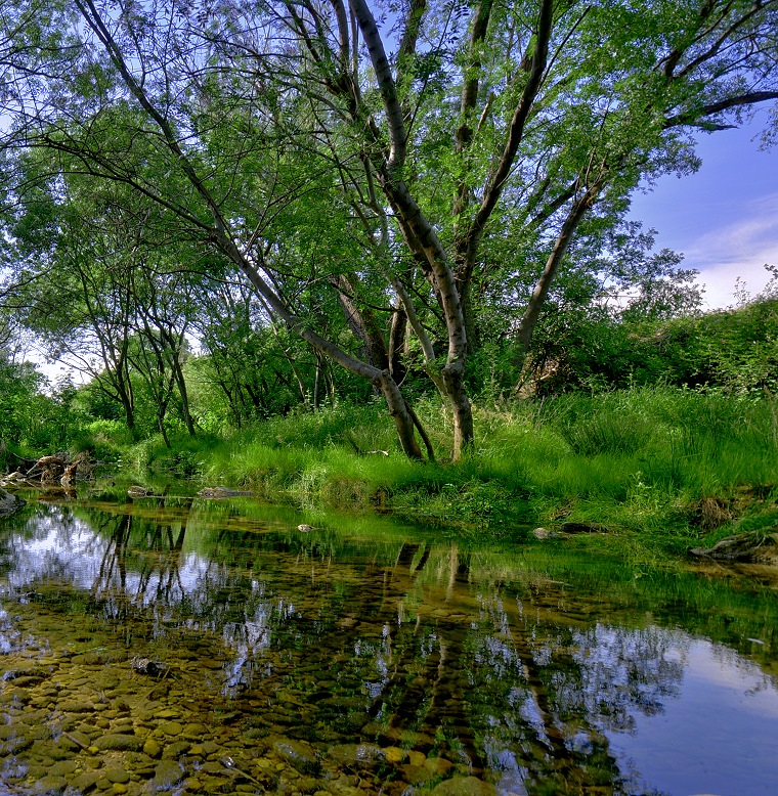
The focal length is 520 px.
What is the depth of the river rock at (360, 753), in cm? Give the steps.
Opposite edges: (329, 755), (385, 755)
True span ≈ 20.0 cm
Span in pixels = 385 − 329 = 56 px
Depth = focal length × true span ÷ span in pixels = 520 × 20.0 ÷ 56 = 185.7 cm
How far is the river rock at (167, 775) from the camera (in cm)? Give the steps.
Opposite edges: (154, 775), (183, 775)
True span ≈ 9.6 cm
Span in pixels = 183 − 154 = 29 px
Depth = focal length × true span ÷ span in pixels = 520 × 9.6 ÷ 29 = 172.1 cm
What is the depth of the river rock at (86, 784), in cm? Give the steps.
Opposite edges: (70, 783), (96, 783)
True span ≈ 8.2 cm
Span in pixels = 96 − 70 = 26 px
Depth = focal length × true span ÷ span in pixels = 520 × 8.2 ÷ 26 = 164.0 cm
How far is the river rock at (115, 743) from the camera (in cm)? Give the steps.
Opposite edges: (94, 741), (143, 743)
True span ≈ 17.9 cm
Span in pixels = √((143 − 94)² + (743 − 741)²) = 49 px
Depth = focal length × true span ÷ span in pixels = 520 × 17.9 ÷ 49 = 190.0 cm
